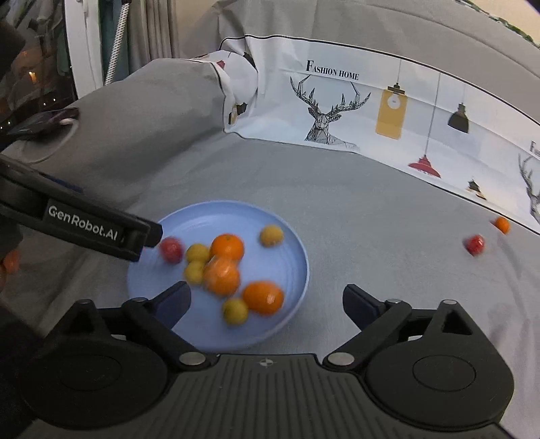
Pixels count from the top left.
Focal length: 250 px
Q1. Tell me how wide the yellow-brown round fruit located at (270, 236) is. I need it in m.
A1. About 0.029 metres.

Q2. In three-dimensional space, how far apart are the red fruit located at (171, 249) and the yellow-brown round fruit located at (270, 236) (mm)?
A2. approx 116 millimetres

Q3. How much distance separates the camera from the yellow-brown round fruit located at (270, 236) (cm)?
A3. It's 29.9 centimetres away.

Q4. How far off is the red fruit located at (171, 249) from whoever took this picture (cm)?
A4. 27.0 centimetres.

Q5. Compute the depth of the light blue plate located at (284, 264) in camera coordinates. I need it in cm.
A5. 28.3 centimetres, roughly.

